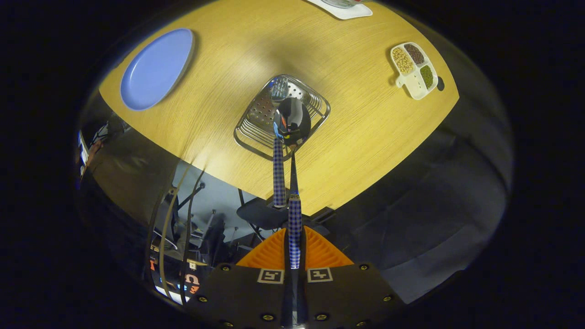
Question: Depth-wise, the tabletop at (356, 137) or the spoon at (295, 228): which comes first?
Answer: The spoon.

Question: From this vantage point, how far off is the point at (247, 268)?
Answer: About 6.5 cm.

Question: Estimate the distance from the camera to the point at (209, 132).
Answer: About 23.5 cm.

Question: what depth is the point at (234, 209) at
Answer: About 140.8 cm.

